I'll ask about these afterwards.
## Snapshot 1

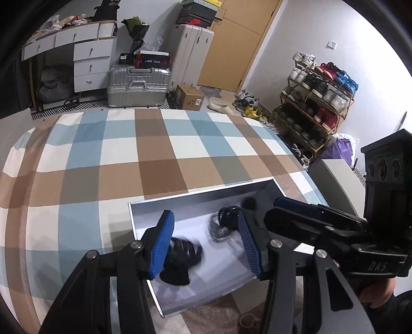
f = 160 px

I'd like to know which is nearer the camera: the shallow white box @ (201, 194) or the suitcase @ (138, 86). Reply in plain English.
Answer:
Looking at the shallow white box @ (201, 194) and the suitcase @ (138, 86), what sits nearer the lens is the shallow white box.
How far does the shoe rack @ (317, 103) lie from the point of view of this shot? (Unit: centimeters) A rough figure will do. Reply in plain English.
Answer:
The camera is separated from the shoe rack @ (317, 103) by 108 cm.
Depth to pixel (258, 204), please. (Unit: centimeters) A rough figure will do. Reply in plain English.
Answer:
From where the picture was taken, pixel (258, 204) is about 22 cm away.
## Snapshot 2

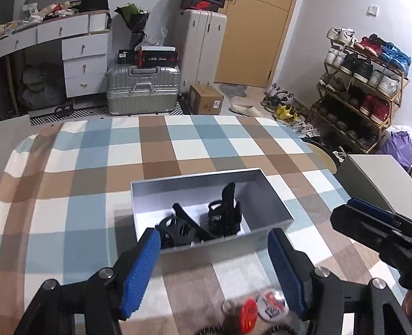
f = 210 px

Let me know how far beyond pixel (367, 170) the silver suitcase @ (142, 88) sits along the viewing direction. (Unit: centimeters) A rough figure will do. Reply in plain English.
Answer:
With pixel (367, 170) set to zero depth, the silver suitcase @ (142, 88) sits at 82 cm.
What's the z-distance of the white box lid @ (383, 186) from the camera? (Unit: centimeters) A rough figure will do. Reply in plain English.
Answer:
The range from the camera to the white box lid @ (383, 186) is 36 cm.
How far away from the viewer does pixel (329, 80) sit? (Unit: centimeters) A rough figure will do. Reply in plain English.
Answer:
The distance between the lens and pixel (329, 80) is 130 cm.
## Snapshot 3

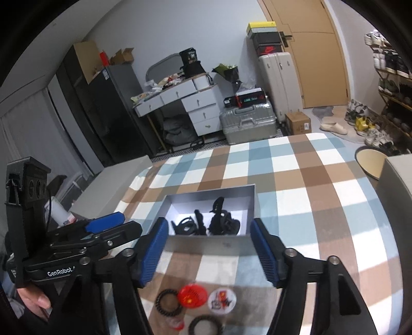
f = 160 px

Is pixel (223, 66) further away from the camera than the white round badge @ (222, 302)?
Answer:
Yes.
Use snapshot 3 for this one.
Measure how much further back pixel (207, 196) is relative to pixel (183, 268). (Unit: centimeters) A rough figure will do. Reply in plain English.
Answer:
Pixel (207, 196) is farther from the camera than pixel (183, 268) by 5 cm.
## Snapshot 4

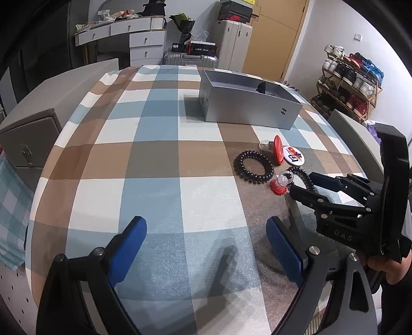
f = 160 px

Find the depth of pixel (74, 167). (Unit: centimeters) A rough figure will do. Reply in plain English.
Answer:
In camera coordinates, pixel (74, 167) has a depth of 16 cm.
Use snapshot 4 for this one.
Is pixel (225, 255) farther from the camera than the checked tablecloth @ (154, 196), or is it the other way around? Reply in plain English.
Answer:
Comparing pixel (225, 255) with the checked tablecloth @ (154, 196), the object at greater depth is the checked tablecloth @ (154, 196).
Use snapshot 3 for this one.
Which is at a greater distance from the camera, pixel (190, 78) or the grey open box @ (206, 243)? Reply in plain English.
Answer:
Between pixel (190, 78) and the grey open box @ (206, 243), the object deeper in the scene is pixel (190, 78).
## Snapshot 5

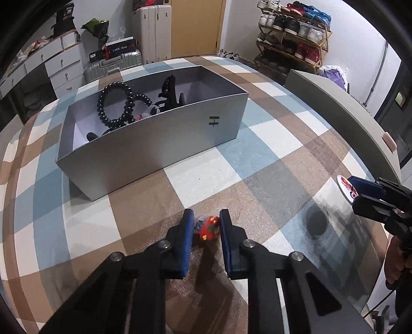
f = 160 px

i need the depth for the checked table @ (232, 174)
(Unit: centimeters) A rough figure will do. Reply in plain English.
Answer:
The distance between the lens and the checked table @ (232, 174) is 16 cm.
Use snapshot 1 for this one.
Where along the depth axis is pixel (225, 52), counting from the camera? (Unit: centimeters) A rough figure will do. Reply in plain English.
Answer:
From the lens, pixel (225, 52) is about 155 cm away.
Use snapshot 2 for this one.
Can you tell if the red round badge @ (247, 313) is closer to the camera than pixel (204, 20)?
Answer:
Yes.
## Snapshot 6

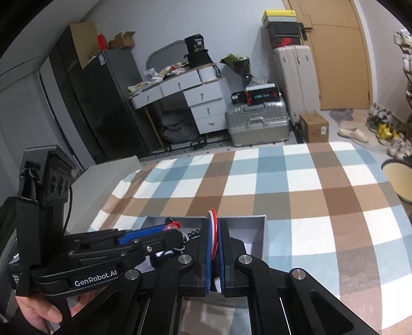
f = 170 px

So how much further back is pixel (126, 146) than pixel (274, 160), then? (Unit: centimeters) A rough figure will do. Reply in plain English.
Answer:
From the camera, pixel (126, 146) is more distant than pixel (274, 160) by 166 cm.
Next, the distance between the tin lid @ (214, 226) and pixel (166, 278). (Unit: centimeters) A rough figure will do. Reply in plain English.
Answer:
The direct distance between the tin lid @ (214, 226) and pixel (166, 278) works out to 6 cm.
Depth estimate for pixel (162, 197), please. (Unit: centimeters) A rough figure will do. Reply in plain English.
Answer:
Pixel (162, 197) appears at a camera distance of 40 cm.
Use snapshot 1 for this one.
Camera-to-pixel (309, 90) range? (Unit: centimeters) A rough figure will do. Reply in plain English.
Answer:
The camera's distance to pixel (309, 90) comes out to 101 cm.
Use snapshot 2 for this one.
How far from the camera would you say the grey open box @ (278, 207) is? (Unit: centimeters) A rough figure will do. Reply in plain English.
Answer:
The grey open box @ (278, 207) is at a depth of 26 cm.
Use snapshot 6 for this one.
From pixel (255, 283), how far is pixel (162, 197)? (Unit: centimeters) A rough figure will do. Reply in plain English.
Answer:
Pixel (255, 283) and pixel (162, 197) sit about 36 cm from each other.
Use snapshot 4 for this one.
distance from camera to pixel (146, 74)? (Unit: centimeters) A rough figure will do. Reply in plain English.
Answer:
Pixel (146, 74) is at a depth of 37 cm.
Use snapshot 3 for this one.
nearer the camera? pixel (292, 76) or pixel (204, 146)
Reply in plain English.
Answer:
Out of pixel (292, 76) and pixel (204, 146), closest to the camera is pixel (292, 76).
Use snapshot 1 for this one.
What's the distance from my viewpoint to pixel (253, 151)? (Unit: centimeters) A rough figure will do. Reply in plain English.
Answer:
Along the camera's viewing axis, pixel (253, 151) is 35 cm out.
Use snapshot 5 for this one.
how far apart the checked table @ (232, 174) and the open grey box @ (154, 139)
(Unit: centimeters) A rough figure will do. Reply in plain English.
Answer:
The segment joining the checked table @ (232, 174) and the open grey box @ (154, 139) has a length of 8 cm.
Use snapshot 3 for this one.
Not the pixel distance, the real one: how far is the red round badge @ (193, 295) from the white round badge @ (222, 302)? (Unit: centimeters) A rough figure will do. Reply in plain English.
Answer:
In the real scene, the red round badge @ (193, 295) and the white round badge @ (222, 302) are separated by 4 cm, point to point.
